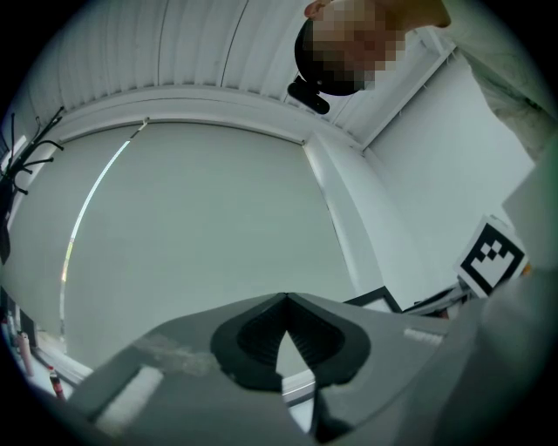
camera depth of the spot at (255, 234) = 66.8 centimetres.
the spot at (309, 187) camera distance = 102.6 centimetres.
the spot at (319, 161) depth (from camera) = 112.0 centimetres.
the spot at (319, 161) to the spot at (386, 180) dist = 99.3 centimetres.
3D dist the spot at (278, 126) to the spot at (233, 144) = 58.4 centimetres.
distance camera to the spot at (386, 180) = 134.1 centimetres.
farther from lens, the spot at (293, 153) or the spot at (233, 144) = The spot at (293, 153).
